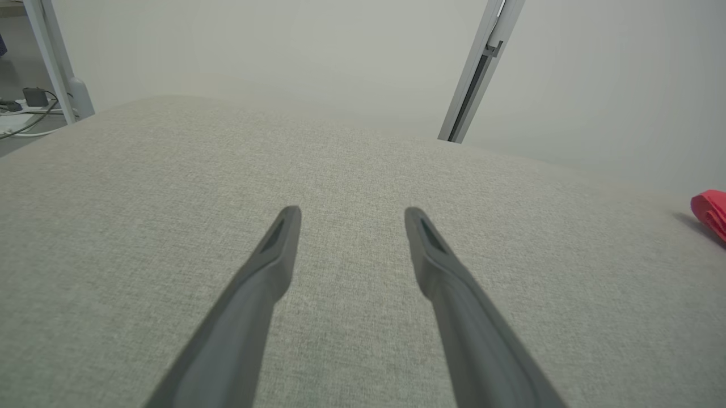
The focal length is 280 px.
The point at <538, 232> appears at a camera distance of 26.7 cm.
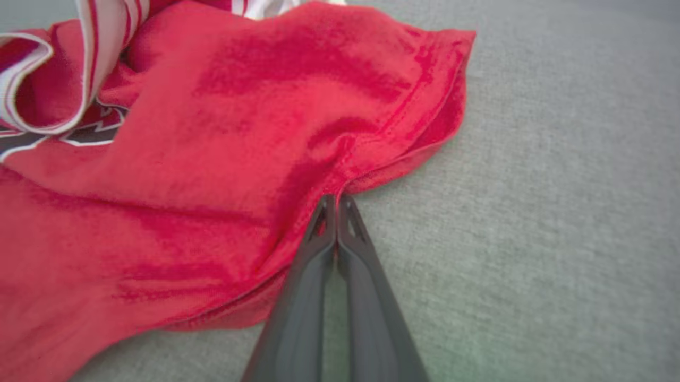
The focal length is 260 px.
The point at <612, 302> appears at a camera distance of 8.4 cm.
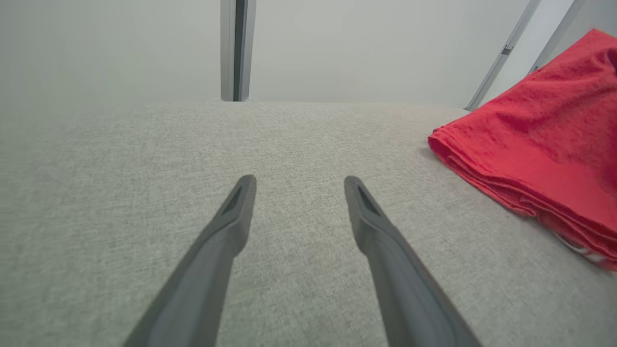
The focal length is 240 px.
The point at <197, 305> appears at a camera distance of 5.6 cm.
